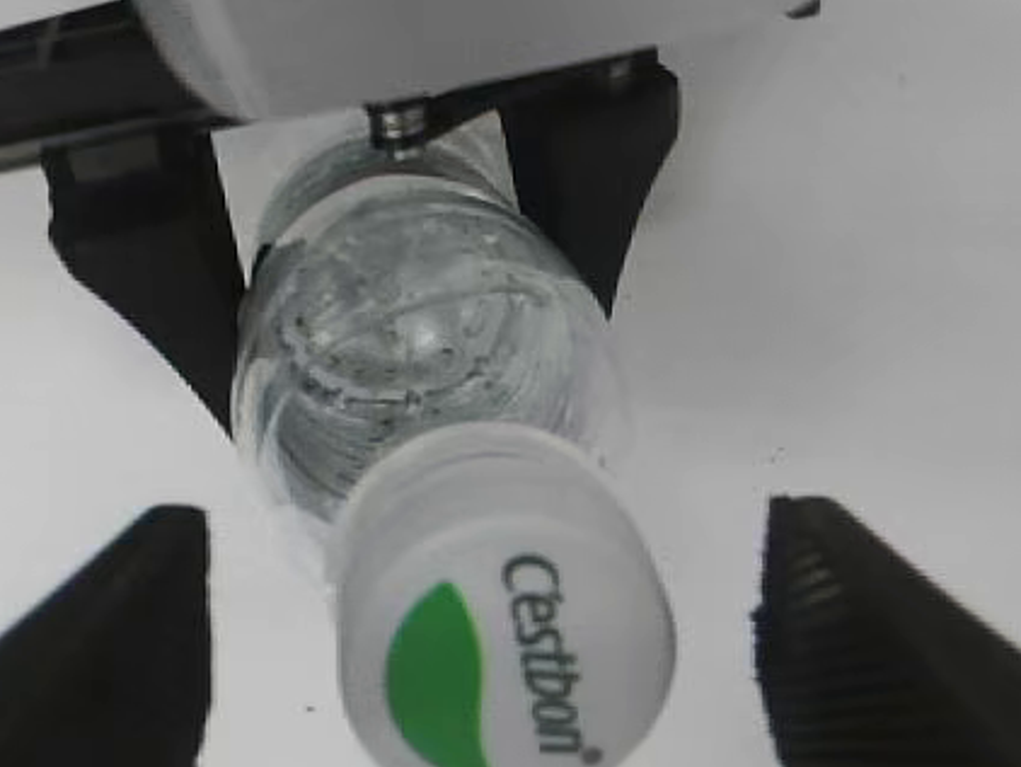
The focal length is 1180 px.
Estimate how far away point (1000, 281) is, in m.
0.300
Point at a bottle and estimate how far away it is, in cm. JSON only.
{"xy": [429, 407], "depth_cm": 14.7}
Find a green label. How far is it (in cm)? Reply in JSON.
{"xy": [439, 654], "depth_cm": 10.5}
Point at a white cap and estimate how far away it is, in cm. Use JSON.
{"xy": [492, 572], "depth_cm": 10.3}
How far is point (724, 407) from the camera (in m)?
0.299
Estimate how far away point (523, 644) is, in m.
0.106
